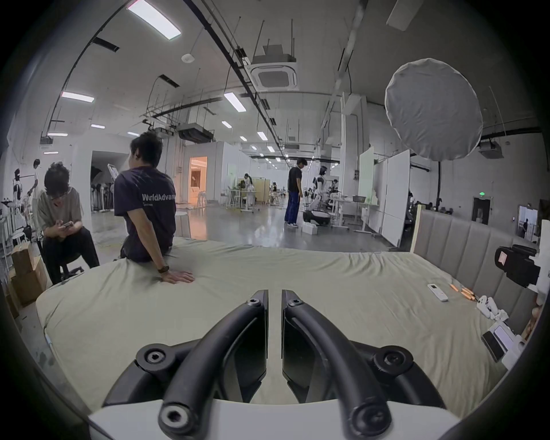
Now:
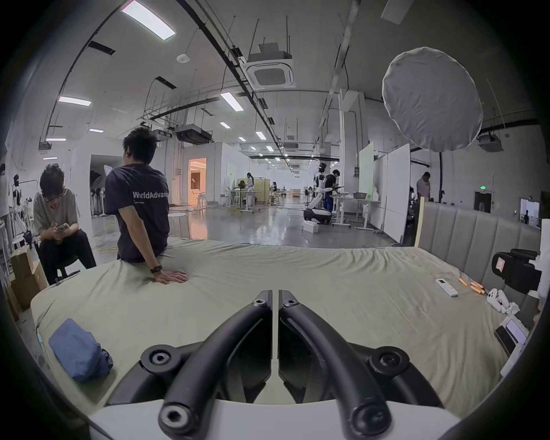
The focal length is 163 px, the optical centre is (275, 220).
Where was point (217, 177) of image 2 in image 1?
[218, 176]
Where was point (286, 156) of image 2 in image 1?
[287, 157]
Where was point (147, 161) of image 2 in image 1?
[155, 164]
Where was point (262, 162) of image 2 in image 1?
[262, 162]
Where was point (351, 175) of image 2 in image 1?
[351, 177]
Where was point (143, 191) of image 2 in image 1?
[151, 193]
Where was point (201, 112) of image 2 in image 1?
[204, 111]
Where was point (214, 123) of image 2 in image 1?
[216, 123]
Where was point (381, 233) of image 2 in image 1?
[379, 236]
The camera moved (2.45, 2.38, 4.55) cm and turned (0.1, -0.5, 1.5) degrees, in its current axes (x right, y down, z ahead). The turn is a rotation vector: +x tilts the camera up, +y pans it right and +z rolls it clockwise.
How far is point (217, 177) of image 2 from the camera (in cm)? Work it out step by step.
In image 1: (218, 176)
Lens distortion: small
With the camera's turn undone = (218, 176) rotated by (-0.1, 0.5, -1.5) degrees = (218, 178)
Disparity in x = 218 − 217 = 1 px, too small to triangulate
Depth by eye ≈ 679.2 cm
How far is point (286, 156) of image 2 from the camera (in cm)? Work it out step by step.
In image 1: (287, 157)
Lens distortion: small
With the camera's turn undone = (287, 157) rotated by (-0.1, 0.5, -1.5) degrees = (287, 157)
Disparity in x = 287 − 286 = 1 px, too small to triangulate
Depth by eye ≈ 688.5 cm
